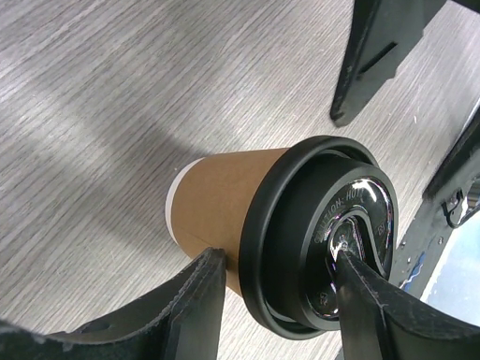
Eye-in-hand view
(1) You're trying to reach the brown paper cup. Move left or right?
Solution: Left.
